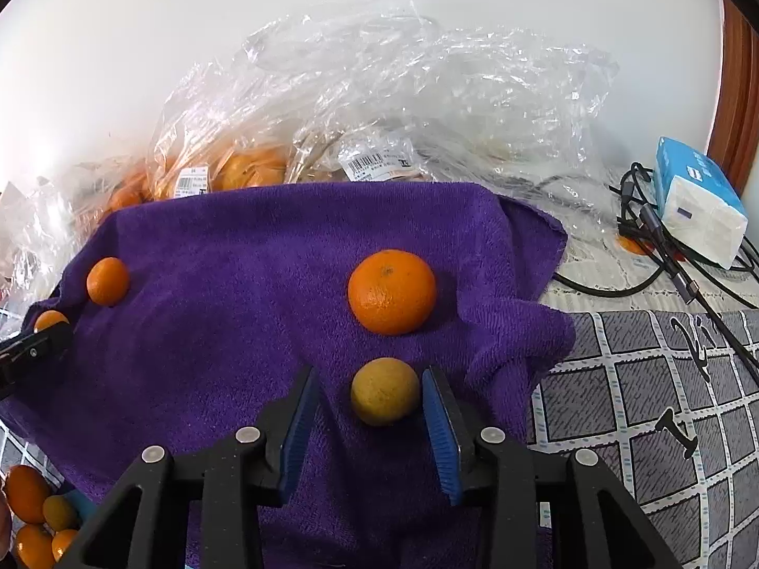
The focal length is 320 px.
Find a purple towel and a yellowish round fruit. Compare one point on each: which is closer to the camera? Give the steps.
Purple towel: pixel (238, 271), depth: about 19.9 cm
Yellowish round fruit: pixel (386, 391), depth: about 11.1 cm
Depths: 11.1 < 19.9
Closer to the camera: yellowish round fruit
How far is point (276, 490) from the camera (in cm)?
6.2
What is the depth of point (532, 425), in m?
0.12
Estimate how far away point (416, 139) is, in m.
0.21
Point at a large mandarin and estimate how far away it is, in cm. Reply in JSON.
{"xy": [391, 291], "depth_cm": 13.9}
